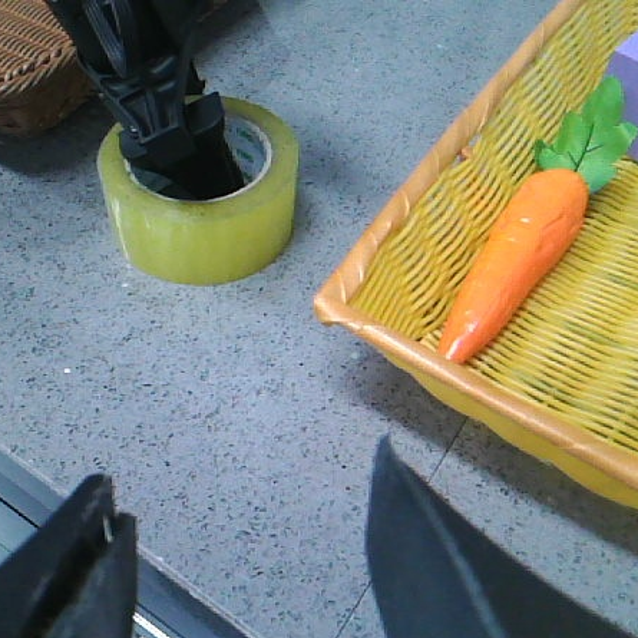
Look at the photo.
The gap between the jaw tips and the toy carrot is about 0.300 metres.
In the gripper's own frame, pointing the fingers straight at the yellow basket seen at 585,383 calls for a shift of 0.164 metres to the right and 0.074 metres down.
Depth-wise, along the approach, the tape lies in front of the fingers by 0.264 metres.
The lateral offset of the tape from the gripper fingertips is 0.012 metres to the left.
